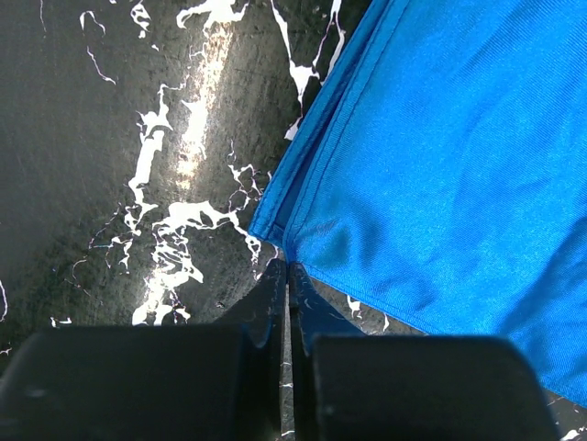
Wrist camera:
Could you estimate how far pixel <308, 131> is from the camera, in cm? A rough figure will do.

13 cm.

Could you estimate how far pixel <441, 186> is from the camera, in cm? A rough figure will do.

14 cm.

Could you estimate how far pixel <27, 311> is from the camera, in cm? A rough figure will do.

18 cm.

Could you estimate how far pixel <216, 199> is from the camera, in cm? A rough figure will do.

15 cm.

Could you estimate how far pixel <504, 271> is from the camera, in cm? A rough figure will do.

16 cm.

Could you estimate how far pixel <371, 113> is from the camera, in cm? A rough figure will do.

13 cm.

